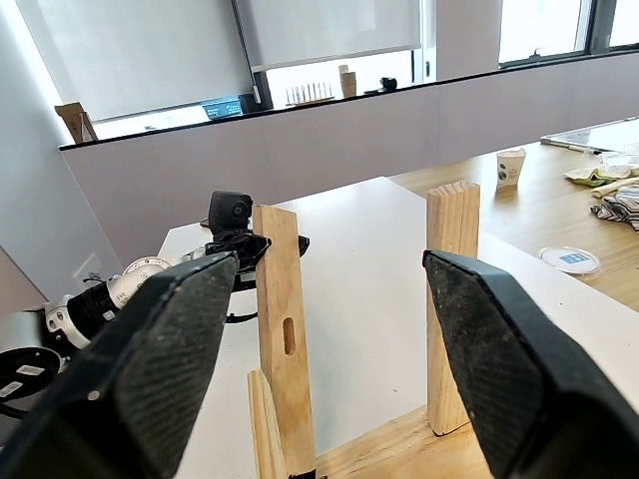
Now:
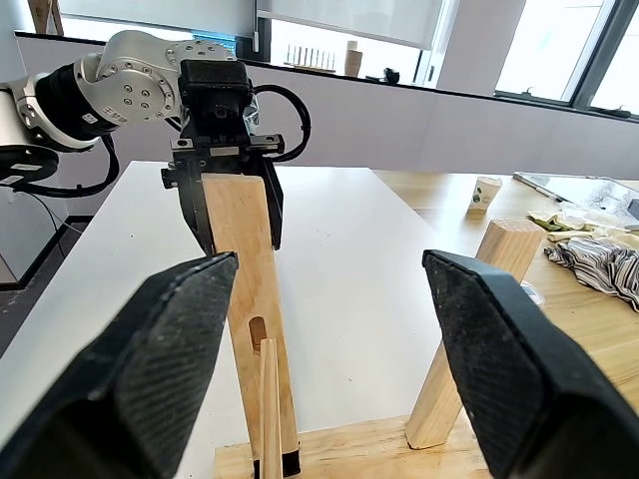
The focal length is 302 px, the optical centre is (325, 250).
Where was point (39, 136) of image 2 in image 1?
moved
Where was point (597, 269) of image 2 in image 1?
out of view
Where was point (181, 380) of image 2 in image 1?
on the gripper
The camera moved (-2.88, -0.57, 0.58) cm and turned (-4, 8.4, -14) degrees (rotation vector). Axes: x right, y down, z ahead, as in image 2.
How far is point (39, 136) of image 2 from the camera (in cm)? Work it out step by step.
In image 1: it moved, so can't triangulate
Estimated depth ≈ 27.9 cm
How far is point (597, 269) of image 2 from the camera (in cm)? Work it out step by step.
In image 1: out of view, so can't triangulate
Estimated depth ≈ 53.0 cm
